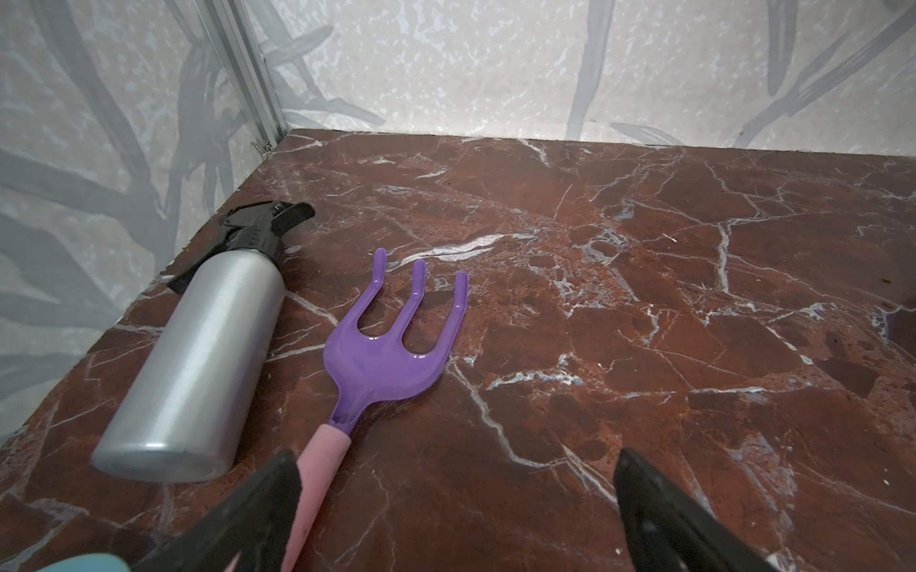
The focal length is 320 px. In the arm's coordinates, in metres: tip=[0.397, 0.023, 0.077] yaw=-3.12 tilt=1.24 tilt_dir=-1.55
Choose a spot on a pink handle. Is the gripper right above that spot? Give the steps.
Pink handle: pixel (322, 464)
Where the gripper would land: (457, 517)
Error right in the picture ≈ -0.061 m
Error up in the picture ≈ 0.015 m
Picture right, in the arm's axes = (cos(yaw), sin(yaw)) = (cos(-3.12), sin(-3.12)) = (-1.000, -0.022)
Picture up, in the arm's axes = (-sin(yaw), cos(yaw)) = (0.022, -1.000)
Move = error right * picture right + error up * picture up = -0.061 * (-1.000, -0.022) + 0.015 * (0.022, -1.000) = (0.061, -0.014) m
New position = tip + move = (0.397, 0.023) + (0.061, -0.014) = (0.458, 0.009) m
Length of the move = sqrt(0.061^2 + (-0.014)^2) = 0.063 m
Lined up (within 0.02 m)? 0.063 >= 0.02, so no
